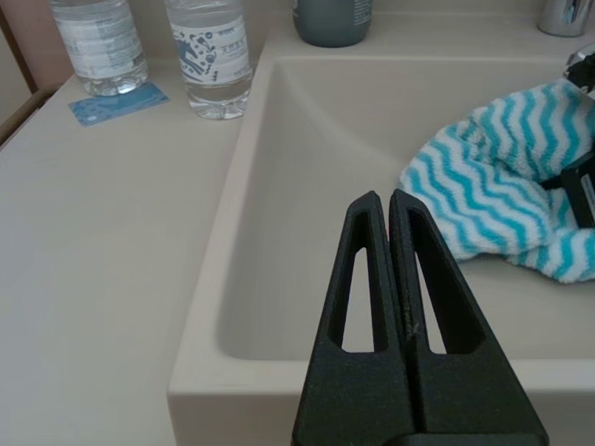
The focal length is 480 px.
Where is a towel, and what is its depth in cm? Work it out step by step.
Location: (496, 179)
Edge pixels: (507, 95), (545, 276)
Size in the image = sqrt((545 - 507)**2 + (276 - 95)**2) = 185 px
True size ~ 14.2 cm
Depth = focal length * true size / size in the image = 480 * 14.2 / 185 = 36.8 cm
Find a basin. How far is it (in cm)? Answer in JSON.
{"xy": [327, 141], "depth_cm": 45.8}
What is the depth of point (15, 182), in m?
0.382
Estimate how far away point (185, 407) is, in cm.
19.3
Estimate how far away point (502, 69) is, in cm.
44.3
